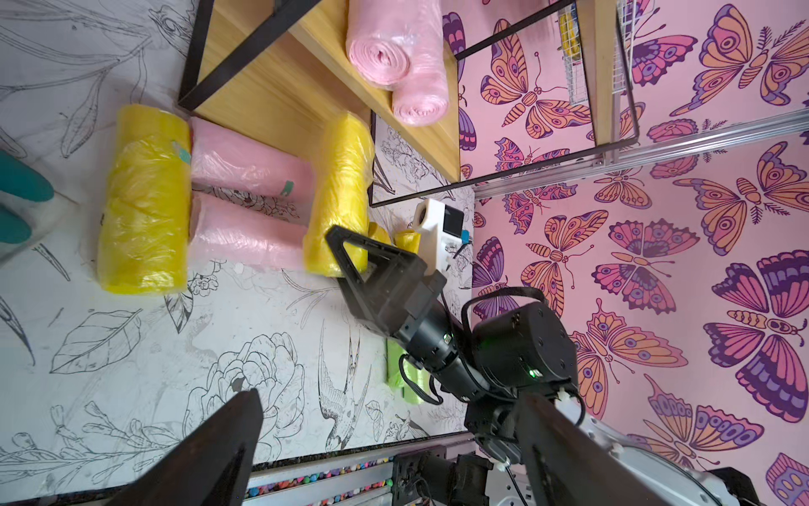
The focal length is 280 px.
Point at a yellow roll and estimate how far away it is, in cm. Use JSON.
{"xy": [144, 225], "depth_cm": 21.2}
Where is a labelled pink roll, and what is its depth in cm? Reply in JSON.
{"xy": [234, 162], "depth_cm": 27.9}
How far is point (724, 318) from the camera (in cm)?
60.9
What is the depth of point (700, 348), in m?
0.615
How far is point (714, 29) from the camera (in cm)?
54.4
